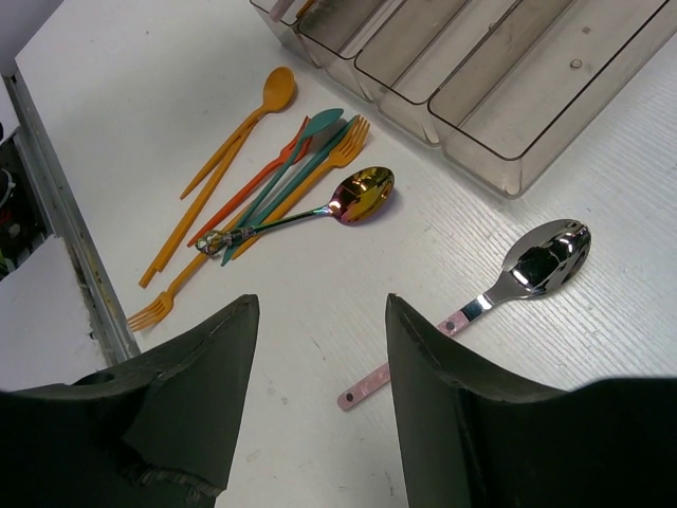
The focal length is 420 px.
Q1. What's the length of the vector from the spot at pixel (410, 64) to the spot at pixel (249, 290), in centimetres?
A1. 25.4 cm

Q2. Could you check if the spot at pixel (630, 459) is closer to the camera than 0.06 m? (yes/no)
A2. yes

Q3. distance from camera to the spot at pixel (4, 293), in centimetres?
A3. 52.4 cm

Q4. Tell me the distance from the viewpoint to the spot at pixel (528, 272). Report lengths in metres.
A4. 0.275 m

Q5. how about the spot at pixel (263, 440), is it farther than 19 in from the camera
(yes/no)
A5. no

